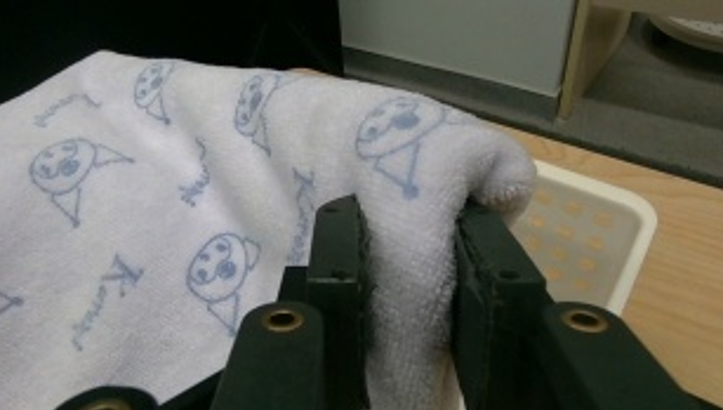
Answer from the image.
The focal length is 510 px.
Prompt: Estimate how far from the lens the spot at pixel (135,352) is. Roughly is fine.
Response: ~5 inches

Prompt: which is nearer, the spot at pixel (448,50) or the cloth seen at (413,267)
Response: the cloth seen at (413,267)

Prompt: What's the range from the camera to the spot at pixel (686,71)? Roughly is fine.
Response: ~60 inches

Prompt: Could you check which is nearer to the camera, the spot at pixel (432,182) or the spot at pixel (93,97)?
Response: the spot at pixel (432,182)

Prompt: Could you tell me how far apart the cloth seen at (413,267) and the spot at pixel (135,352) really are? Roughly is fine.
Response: ~3 inches

